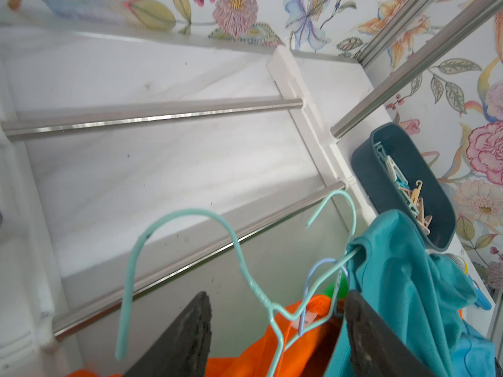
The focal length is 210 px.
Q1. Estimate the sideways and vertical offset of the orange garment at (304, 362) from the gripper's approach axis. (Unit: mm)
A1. right 18 / down 89

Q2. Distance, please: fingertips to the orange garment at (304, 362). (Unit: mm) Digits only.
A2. 93

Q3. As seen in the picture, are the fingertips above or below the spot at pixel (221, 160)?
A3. below

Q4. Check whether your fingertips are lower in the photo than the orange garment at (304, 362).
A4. no

